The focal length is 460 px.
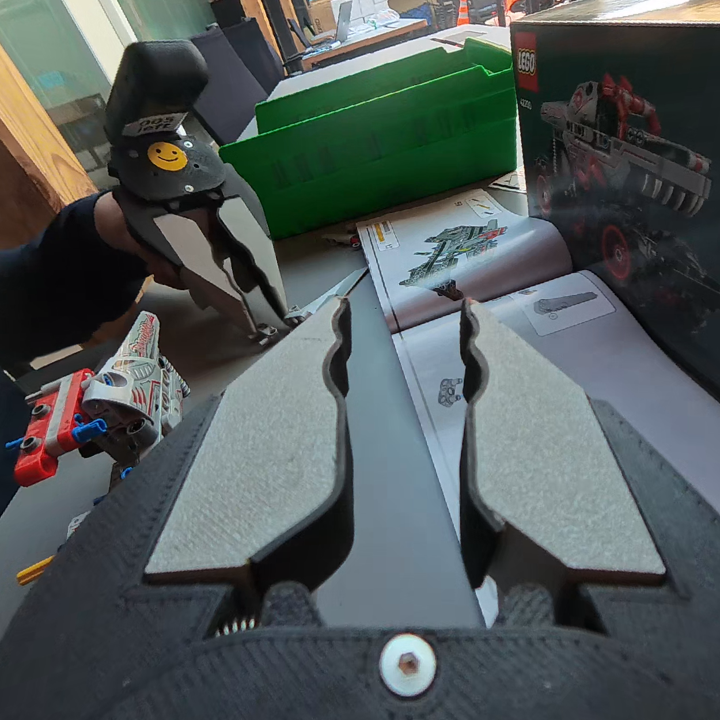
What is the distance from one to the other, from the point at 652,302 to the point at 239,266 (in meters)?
0.283

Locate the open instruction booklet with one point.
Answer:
[601, 392]

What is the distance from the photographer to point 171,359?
1.219 feet

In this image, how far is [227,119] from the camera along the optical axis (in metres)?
1.337

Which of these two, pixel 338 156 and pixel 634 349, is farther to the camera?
pixel 338 156

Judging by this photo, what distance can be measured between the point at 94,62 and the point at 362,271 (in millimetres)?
4924

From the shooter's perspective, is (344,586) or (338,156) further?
(338,156)

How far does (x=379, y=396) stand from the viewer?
0.263 metres

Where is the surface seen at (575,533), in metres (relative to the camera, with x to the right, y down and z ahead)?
(0.032, 0.025, 0.066)

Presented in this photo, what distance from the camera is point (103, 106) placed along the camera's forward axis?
4094 millimetres

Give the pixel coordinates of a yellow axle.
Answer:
(33, 575)

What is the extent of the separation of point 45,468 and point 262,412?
0.110m

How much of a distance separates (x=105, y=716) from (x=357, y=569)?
0.494 feet

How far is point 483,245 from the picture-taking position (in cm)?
31.4

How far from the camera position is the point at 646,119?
17.3cm

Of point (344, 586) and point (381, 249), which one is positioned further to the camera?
point (381, 249)

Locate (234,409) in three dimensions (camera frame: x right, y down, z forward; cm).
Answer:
(-2.4, 0.9, 9.4)

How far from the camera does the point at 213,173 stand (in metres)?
0.356

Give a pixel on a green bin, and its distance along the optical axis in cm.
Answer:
(374, 147), 43.2 cm

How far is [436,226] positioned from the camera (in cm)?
40.0
